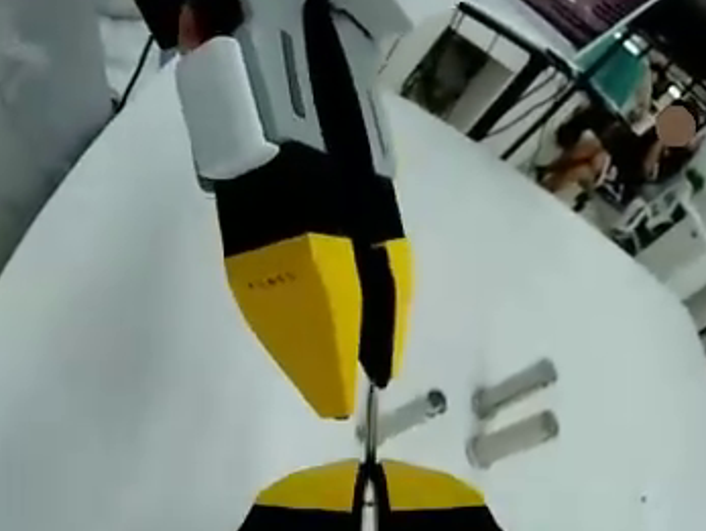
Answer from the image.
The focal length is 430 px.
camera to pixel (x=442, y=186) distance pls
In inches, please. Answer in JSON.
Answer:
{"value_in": 18.0}
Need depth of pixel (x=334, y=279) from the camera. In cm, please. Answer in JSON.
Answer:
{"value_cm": 10.0}
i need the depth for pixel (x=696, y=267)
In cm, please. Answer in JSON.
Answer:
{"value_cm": 260.0}
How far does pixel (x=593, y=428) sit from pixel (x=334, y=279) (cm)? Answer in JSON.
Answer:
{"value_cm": 38.8}
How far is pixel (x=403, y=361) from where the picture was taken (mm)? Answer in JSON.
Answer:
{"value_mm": 287}
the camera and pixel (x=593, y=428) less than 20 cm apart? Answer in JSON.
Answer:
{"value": false}
